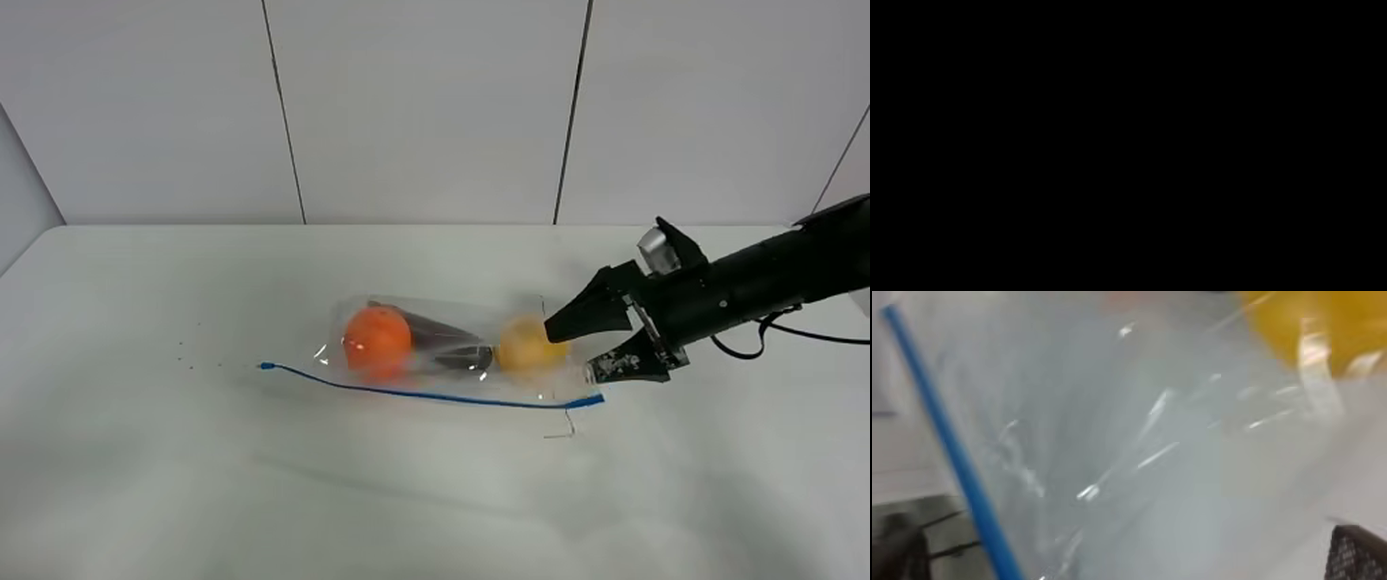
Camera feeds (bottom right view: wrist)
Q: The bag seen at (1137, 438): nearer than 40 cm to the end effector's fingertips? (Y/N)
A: Y
